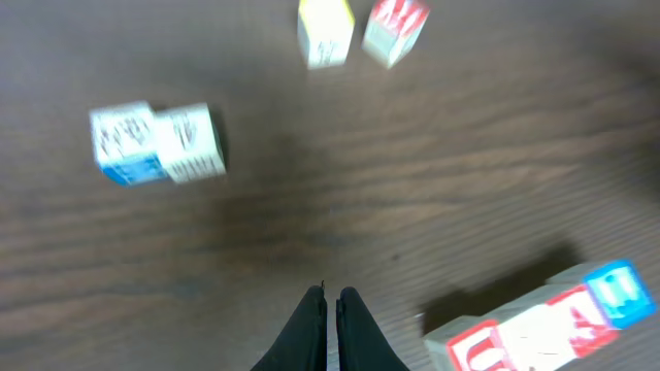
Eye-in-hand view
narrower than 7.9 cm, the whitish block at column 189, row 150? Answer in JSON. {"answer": true}
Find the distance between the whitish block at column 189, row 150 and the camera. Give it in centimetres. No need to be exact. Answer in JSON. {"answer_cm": 18}
